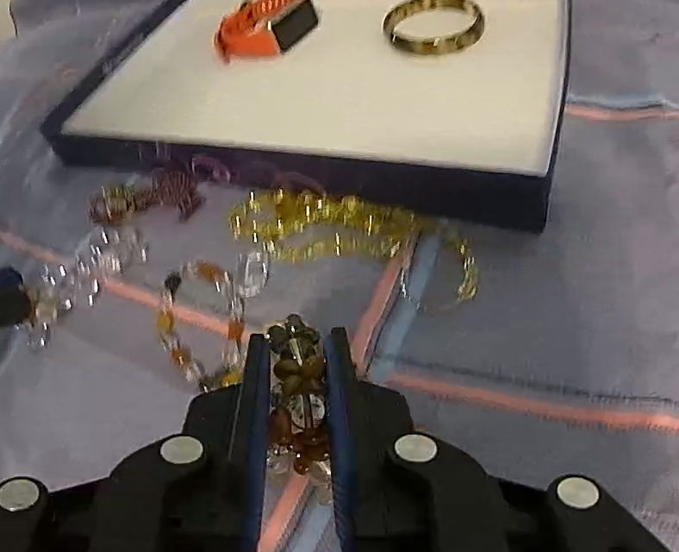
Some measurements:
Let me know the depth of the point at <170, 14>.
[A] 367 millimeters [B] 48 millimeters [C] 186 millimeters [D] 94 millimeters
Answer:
A
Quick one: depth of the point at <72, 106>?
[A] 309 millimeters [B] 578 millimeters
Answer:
A
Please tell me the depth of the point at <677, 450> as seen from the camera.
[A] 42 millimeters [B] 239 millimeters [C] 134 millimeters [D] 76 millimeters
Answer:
C
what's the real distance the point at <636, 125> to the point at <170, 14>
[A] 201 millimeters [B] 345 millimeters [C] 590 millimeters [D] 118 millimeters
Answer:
B
